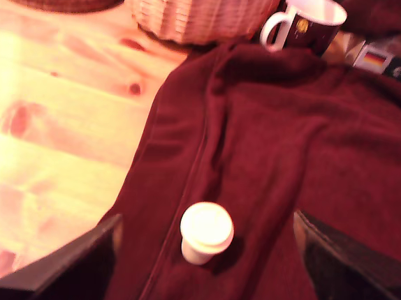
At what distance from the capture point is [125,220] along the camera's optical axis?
9.84 inches

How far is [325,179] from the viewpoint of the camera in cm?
32.5

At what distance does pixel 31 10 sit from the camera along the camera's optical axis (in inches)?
16.33

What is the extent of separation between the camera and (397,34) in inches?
15.88

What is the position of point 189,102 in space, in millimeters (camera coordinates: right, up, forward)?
(-13, 52, 349)

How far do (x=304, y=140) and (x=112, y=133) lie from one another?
0.671 feet

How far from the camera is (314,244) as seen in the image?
0.108 metres

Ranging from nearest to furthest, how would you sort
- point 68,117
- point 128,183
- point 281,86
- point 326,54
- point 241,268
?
1. point 241,268
2. point 128,183
3. point 68,117
4. point 281,86
5. point 326,54

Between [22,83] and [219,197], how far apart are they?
23.7 centimetres

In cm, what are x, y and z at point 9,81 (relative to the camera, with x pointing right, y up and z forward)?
(-19.9, 7.1, 32.7)

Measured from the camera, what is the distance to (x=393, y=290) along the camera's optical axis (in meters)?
0.071

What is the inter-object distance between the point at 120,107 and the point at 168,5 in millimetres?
148

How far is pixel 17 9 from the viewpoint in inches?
16.14

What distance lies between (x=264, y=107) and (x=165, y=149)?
14.5 cm

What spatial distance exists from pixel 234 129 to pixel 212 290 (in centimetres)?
17.3

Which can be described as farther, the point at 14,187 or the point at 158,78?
the point at 158,78

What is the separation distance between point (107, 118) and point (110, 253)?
230mm

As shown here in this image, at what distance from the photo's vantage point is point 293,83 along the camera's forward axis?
0.417 metres

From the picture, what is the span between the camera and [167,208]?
0.263 m

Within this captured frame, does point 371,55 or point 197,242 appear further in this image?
point 371,55

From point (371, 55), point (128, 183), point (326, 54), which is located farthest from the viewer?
point (326, 54)

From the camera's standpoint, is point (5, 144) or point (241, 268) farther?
point (5, 144)

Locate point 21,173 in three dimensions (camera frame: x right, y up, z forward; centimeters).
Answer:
(-15.0, -2.0, 26.2)
